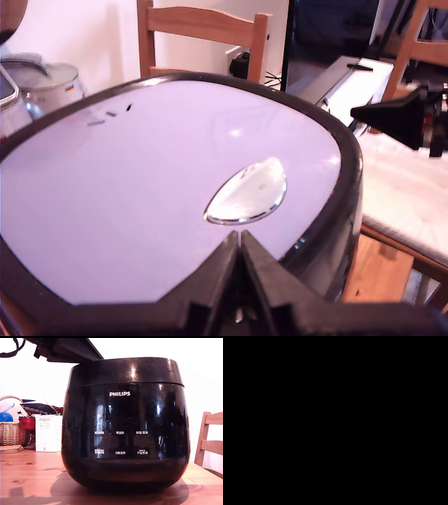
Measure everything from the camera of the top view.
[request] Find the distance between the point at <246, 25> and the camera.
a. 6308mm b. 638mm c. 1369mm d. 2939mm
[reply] b
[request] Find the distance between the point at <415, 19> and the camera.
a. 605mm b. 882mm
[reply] b
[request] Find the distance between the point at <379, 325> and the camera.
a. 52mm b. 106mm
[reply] a
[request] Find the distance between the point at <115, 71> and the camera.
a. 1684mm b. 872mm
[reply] b
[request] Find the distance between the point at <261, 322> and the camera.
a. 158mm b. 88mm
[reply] b
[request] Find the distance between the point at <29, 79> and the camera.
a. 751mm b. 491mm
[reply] b
